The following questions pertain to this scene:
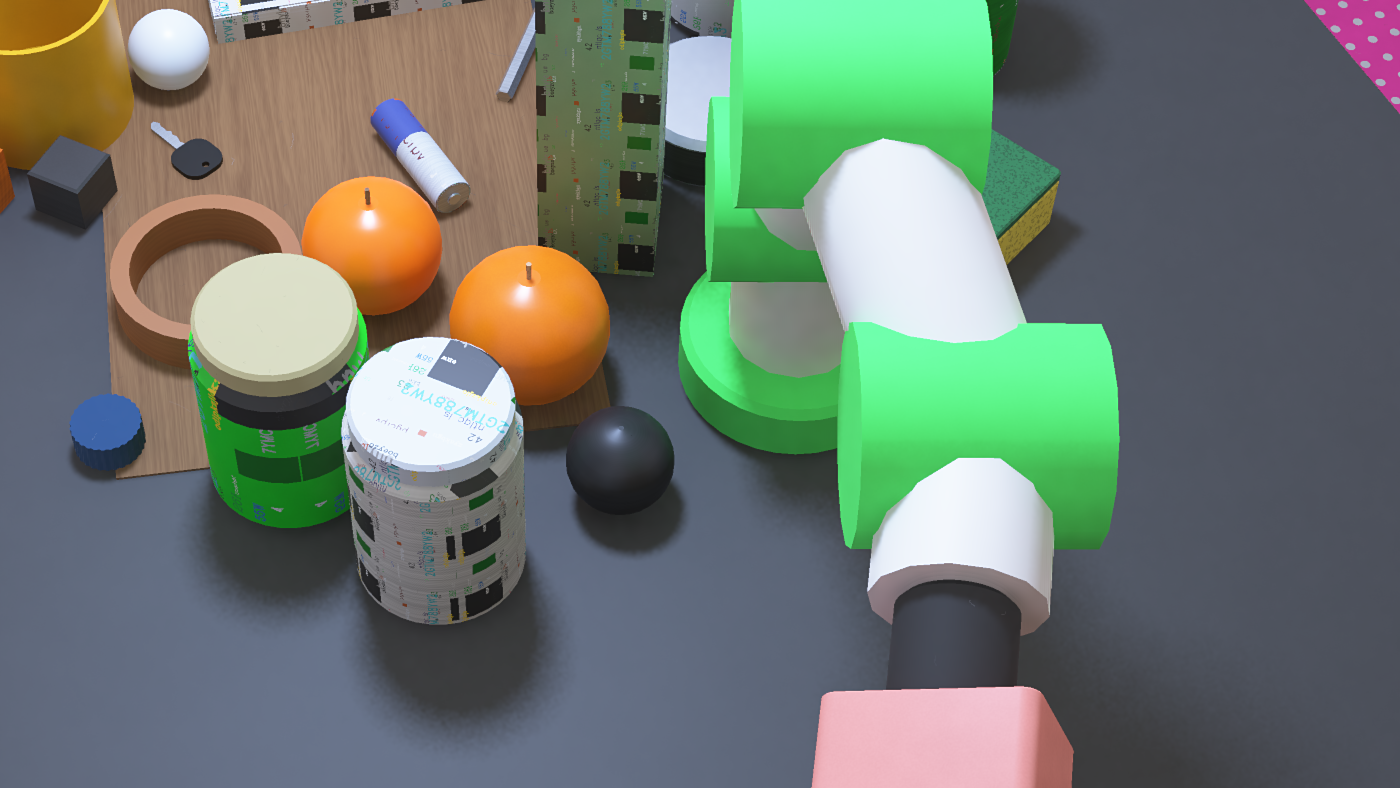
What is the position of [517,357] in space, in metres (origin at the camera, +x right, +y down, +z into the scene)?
(-0.086, -0.017, 1.195)

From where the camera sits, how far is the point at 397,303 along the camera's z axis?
1250 millimetres

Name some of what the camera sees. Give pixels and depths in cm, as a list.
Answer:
- cap [107, 432]: 120.5 cm
- key [191, 154]: 133.2 cm

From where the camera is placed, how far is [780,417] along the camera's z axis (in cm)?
121.0

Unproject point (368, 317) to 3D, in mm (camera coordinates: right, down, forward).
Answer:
(-167, -39, 1275)

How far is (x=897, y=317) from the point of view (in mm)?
926

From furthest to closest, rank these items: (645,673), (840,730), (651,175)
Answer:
(651,175) → (645,673) → (840,730)

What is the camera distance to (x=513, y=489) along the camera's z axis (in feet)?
3.660

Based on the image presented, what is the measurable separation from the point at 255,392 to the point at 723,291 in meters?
0.255

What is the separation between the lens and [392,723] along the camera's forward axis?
1.137 metres

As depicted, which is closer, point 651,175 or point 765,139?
point 765,139

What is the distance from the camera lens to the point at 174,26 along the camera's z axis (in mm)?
1334

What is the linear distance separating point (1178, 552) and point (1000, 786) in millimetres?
401

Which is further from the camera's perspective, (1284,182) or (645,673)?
(1284,182)

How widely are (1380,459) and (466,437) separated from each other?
1.534 feet

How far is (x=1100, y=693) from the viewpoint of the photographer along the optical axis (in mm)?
1162

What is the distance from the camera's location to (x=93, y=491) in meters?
1.206

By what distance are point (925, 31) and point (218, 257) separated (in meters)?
0.489
